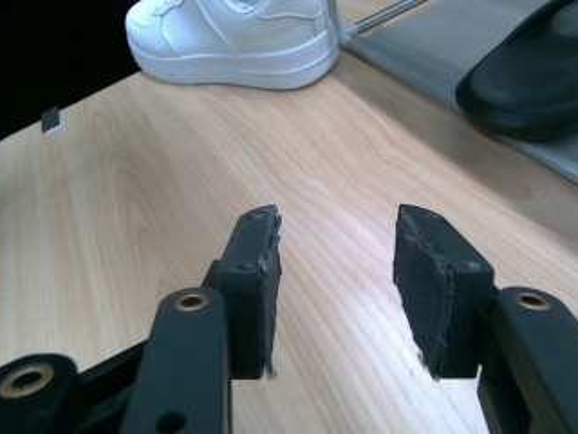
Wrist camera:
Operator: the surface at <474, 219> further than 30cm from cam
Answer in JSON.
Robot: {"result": false}
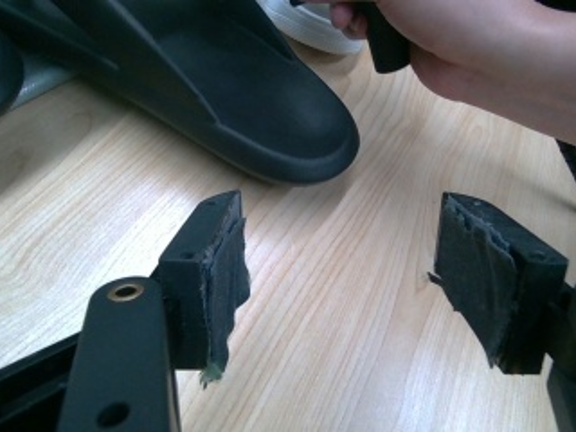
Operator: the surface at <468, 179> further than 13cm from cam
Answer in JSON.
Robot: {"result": true}
